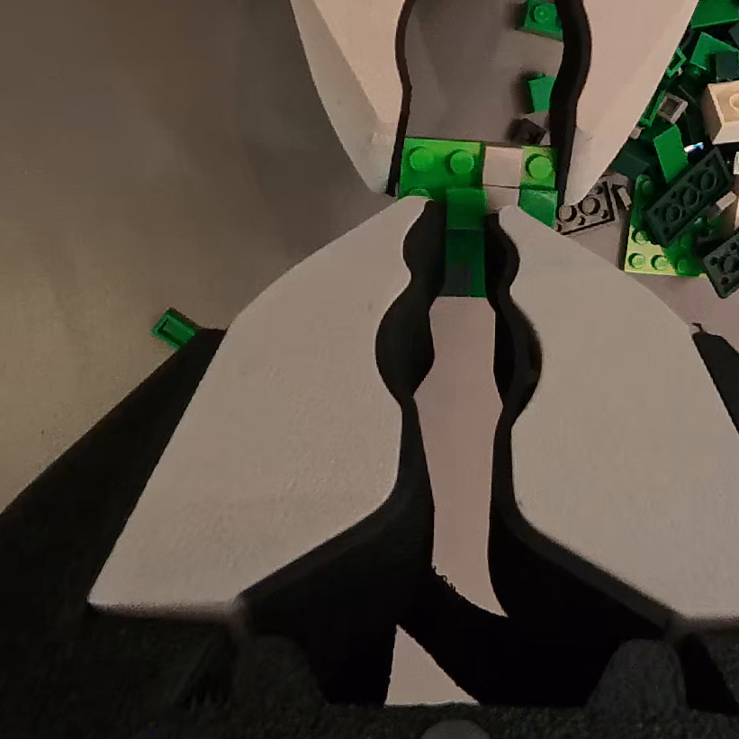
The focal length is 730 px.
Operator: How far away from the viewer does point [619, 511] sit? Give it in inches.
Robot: about 2.8 inches
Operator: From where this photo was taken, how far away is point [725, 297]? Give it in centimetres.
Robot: about 23.4 centimetres
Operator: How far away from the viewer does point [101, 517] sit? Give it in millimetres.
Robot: about 77 millimetres
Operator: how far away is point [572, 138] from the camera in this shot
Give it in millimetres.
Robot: about 131 millimetres
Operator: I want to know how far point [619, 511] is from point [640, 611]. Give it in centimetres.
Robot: about 1.0 centimetres
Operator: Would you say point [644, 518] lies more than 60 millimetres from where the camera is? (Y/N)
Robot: Y
